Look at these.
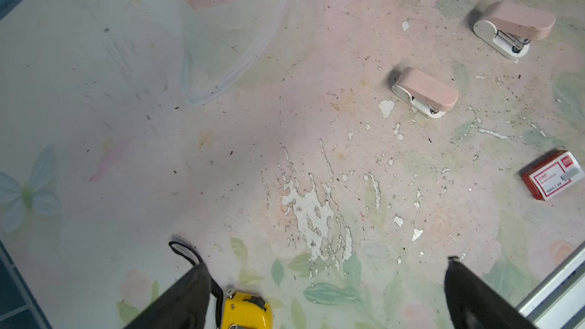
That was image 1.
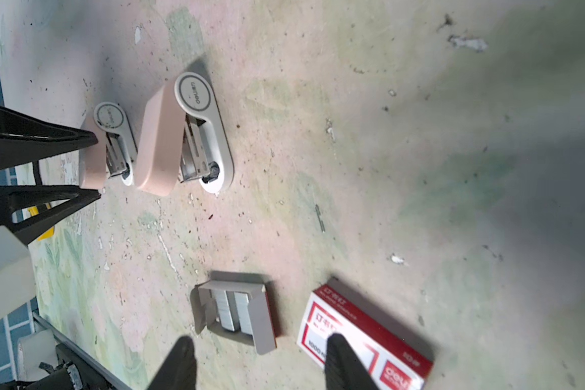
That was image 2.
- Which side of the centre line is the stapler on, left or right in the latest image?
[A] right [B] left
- B
